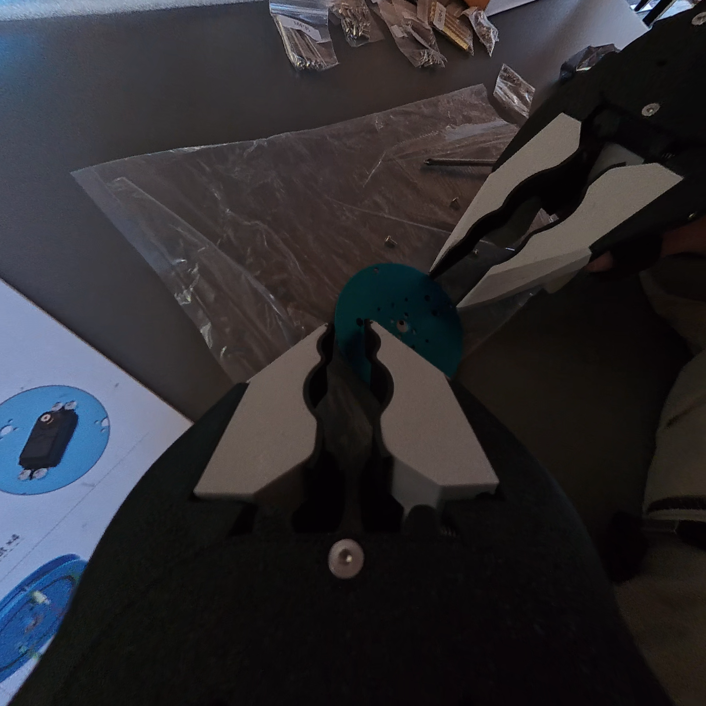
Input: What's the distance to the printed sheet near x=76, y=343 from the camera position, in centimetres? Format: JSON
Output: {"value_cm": 12.3}
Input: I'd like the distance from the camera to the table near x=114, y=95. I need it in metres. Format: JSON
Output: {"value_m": 0.156}
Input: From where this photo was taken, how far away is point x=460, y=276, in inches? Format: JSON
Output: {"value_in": 7.9}
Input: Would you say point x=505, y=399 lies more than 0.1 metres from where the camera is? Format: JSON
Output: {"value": true}
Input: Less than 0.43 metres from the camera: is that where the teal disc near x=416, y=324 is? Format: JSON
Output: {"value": true}
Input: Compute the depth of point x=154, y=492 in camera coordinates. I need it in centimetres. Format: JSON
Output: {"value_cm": 6.3}
